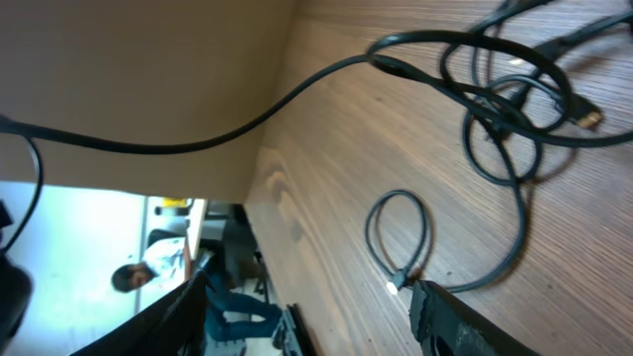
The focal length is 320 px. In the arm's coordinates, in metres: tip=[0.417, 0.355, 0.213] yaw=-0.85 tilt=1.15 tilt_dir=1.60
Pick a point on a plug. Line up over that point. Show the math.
Plug: pixel (586, 113)
Going straight down, the gripper lands at: (613, 265)
Gap right in the picture ≈ 0.000 m
Gap up in the picture ≈ 0.103 m
Picture right, in the arm's axes = (cos(yaw), sin(yaw)) = (cos(-0.85), sin(-0.85)) = (0.660, -0.751)
Picture up, in the arm's axes = (-sin(yaw), cos(yaw)) = (0.751, 0.660)
Move = gap right × picture right + gap up × picture up = 0.000 × (0.660, -0.751) + 0.103 × (0.751, 0.660) = (0.077, 0.068) m
New position = tip + move = (0.417, 0.355) + (0.077, 0.068) = (0.494, 0.423) m
Length of the move = √(0.077² + 0.068²) = 0.103 m
Lined up to begin with (within 0.02 m)? 0.103 ≥ 0.02, so no
